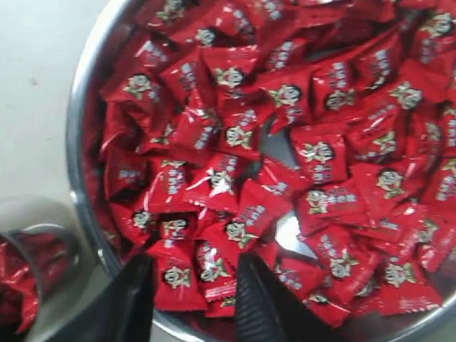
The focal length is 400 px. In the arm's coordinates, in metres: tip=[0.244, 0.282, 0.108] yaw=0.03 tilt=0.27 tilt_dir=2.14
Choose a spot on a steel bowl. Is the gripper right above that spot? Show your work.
Steel bowl: pixel (378, 334)
Where the gripper would land: (218, 213)
Offset right in the image: about 0.084 m
Offset up in the image: about -0.058 m
Image right, in the arm's axes = (cos(yaw), sin(yaw)) = (cos(0.03), sin(0.03)) = (1.000, 0.030)
Image up, in the arm's axes = (-sin(yaw), cos(yaw)) = (-0.030, 1.000)
Move = offset right * image right + offset up * image up = 0.084 * (1.000, 0.030) + (-0.058) * (-0.030, 1.000) = (0.086, -0.055) m
New position = tip + move = (0.244, 0.282) + (0.086, -0.055) = (0.330, 0.227) m
Distance to move = sqrt(0.086^2 + (-0.055)^2) = 0.102 m
Lined up (within 0.02 m)? 0.102 >= 0.02, so no
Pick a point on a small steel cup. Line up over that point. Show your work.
Small steel cup: pixel (18, 220)
Where the gripper would land: (218, 213)
Offset right in the image: about -0.093 m
Offset up in the image: about 0.000 m
Image right, in the arm's axes = (cos(yaw), sin(yaw)) = (cos(0.03), sin(0.03)) = (1.000, 0.030)
Image up, in the arm's axes = (-sin(yaw), cos(yaw)) = (-0.030, 1.000)
Move = offset right * image right + offset up * image up = -0.093 * (1.000, 0.030) + 0.000 * (-0.030, 1.000) = (-0.093, -0.003) m
New position = tip + move = (0.244, 0.282) + (-0.093, -0.003) = (0.151, 0.279) m
Distance to move = sqrt((-0.093)^2 + (-0.003)^2) = 0.093 m
Already lined up (within 0.02 m)? 0.093 >= 0.02, so no
